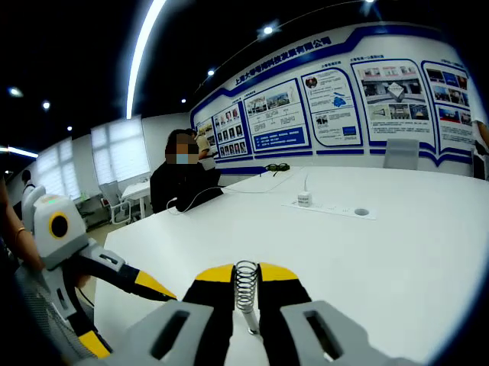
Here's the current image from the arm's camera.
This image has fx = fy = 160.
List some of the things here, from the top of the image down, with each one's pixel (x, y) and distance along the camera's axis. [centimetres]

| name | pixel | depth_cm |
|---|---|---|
| black sunglasses | [283, 167] | 102.4 |
| white desk | [139, 191] | 165.2 |
| white power adapter | [305, 200] | 43.3 |
| gray office chair | [121, 212] | 174.5 |

